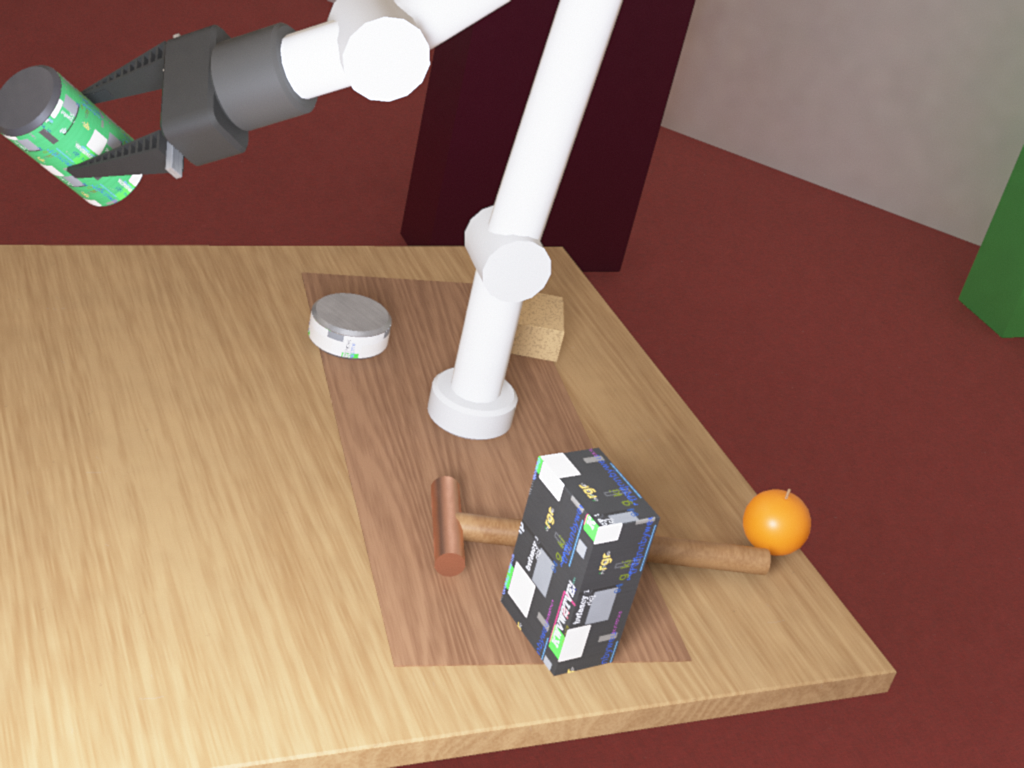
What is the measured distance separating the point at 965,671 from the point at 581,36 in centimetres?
157.6

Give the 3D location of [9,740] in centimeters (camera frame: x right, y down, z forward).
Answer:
(-35.2, 25.0, 103.2)

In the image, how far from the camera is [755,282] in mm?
3520

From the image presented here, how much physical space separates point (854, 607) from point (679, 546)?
50.65 inches

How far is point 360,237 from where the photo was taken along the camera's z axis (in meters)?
3.295

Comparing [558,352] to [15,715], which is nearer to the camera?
[15,715]

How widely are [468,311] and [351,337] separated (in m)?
0.160

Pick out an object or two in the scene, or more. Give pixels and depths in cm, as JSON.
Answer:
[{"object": "hammer", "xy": [506, 531], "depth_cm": 131.2}]

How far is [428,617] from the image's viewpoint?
1.227m

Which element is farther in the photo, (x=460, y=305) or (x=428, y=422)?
(x=460, y=305)

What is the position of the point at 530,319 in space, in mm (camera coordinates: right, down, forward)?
(20, -70, 1606)

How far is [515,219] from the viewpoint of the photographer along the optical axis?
4.425 feet

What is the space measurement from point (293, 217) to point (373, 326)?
183.6 centimetres

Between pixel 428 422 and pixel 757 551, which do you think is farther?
pixel 428 422

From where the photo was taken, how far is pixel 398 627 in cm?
120.9

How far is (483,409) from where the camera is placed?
144.5 centimetres

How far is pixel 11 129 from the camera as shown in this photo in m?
1.159

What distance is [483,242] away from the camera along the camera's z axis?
4.485ft
